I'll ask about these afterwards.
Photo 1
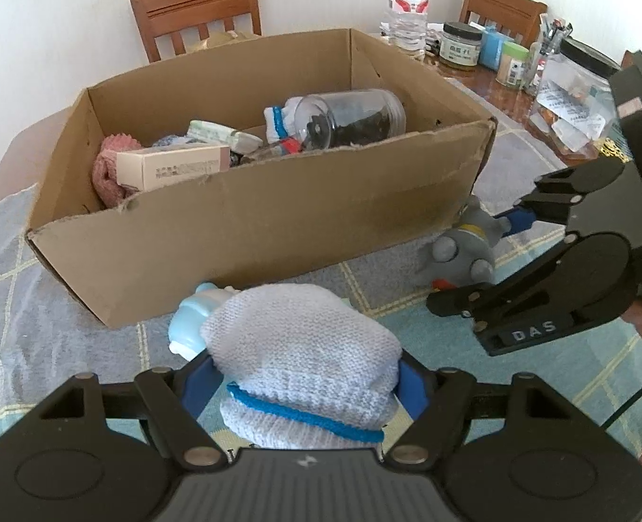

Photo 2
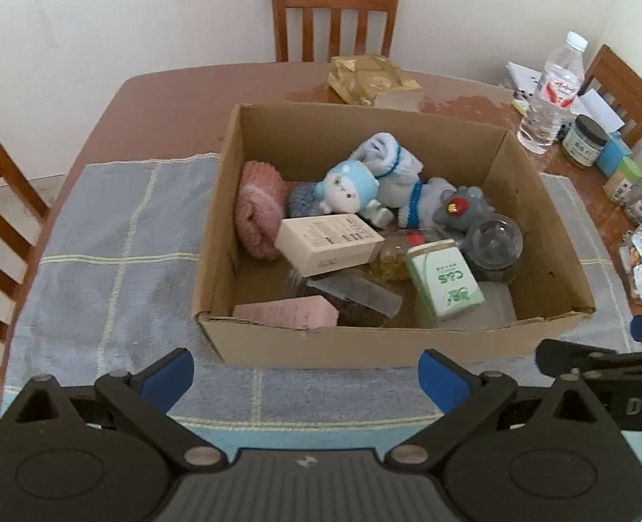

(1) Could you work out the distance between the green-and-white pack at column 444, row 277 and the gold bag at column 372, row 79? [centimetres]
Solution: 31.3
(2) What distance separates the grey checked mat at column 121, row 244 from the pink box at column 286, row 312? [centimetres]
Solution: 20.4
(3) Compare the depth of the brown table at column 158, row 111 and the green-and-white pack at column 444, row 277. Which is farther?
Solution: brown table
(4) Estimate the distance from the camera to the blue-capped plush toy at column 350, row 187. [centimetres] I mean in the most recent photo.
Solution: 28.3
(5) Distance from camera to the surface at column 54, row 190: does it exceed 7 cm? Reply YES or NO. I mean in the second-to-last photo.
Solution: YES
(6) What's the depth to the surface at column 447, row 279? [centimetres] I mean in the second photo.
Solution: 26.1
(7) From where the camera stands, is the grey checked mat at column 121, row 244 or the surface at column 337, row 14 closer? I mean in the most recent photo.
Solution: grey checked mat at column 121, row 244
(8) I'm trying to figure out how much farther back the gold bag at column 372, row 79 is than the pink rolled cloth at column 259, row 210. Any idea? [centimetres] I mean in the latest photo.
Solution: 14.8
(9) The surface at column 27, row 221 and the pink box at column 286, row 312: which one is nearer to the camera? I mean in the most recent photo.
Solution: pink box at column 286, row 312
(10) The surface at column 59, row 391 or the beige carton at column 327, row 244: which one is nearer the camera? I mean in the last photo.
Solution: surface at column 59, row 391
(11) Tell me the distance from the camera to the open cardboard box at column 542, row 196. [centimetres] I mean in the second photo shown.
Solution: 27.5
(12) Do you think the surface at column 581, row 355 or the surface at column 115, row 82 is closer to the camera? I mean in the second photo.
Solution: surface at column 581, row 355
